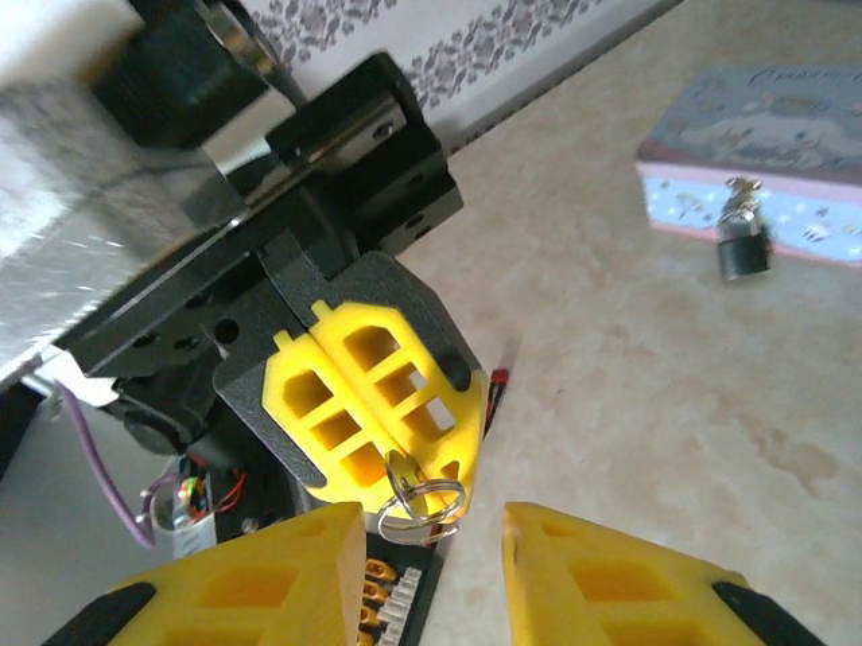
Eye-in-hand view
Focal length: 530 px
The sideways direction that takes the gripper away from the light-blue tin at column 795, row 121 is left.
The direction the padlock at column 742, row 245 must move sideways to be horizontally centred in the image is left.
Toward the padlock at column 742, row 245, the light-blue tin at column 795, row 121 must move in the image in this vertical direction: down.
